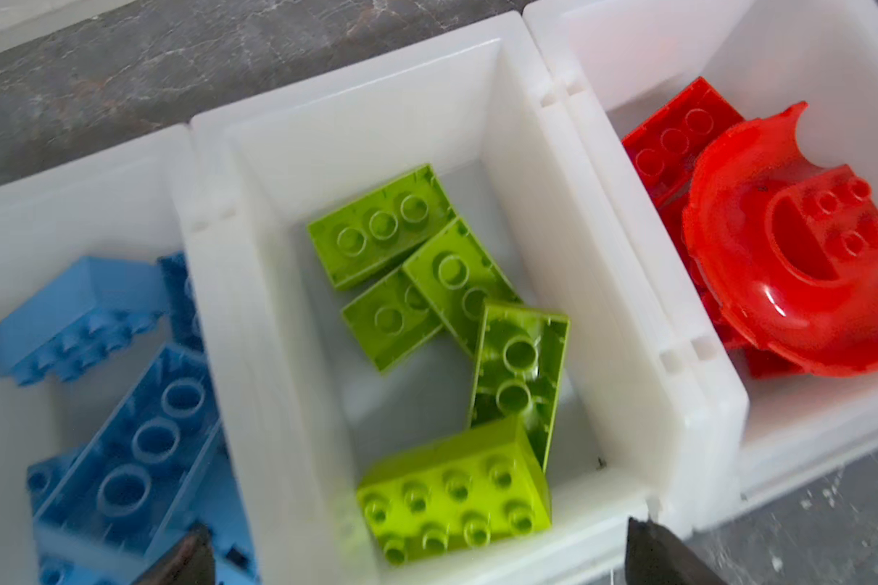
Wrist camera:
Q: Swiping the blue brick seen at (105, 300) away from the gripper: right or left, from the camera's view?
A: Left.
Q: A lid slides in horizontally and hides the blue brick seen at (105, 300) only after hiding the lime green brick seen at (521, 349). From which side of the image does it enter: left or right?
A: Right.
